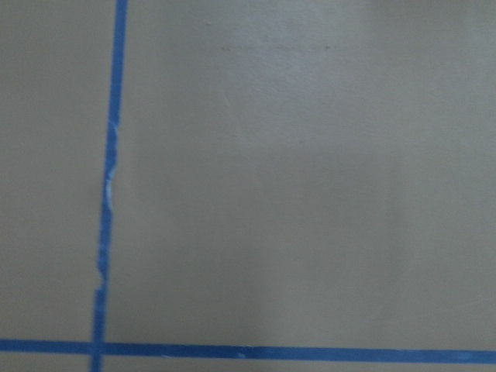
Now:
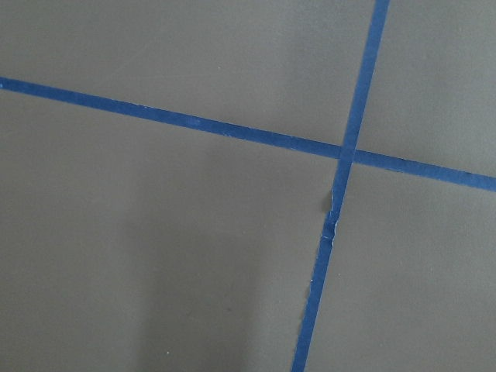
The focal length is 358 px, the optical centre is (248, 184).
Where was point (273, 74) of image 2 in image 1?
out of view
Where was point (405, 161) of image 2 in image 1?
out of view
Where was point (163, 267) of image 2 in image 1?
out of view
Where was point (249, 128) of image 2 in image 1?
out of view
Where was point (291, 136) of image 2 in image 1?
out of view
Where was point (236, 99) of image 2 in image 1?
out of view
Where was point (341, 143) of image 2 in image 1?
out of view
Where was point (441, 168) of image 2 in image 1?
out of view
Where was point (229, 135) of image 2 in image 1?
out of view
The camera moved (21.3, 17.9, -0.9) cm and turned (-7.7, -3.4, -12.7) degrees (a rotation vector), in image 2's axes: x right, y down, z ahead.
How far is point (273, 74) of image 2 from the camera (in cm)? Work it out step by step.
Match in image 1: out of view, so can't triangulate
Depth ≈ 27.6 cm
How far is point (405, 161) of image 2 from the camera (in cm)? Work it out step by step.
Match in image 1: out of view, so can't triangulate
Depth ≈ 26.8 cm
